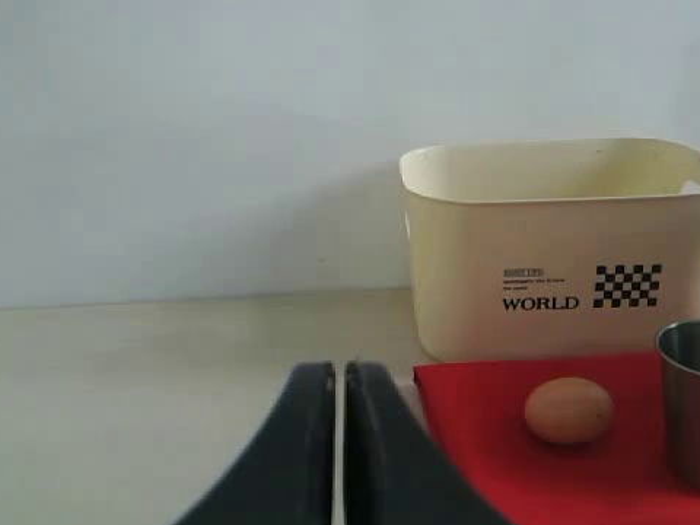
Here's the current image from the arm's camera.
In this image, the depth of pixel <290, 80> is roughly 0.644 m.
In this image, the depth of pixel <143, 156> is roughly 0.664 m.
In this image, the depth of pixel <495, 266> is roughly 0.535 m.
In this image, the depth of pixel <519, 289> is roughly 0.544 m.
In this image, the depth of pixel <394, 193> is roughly 0.693 m.
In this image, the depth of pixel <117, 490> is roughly 0.458 m.
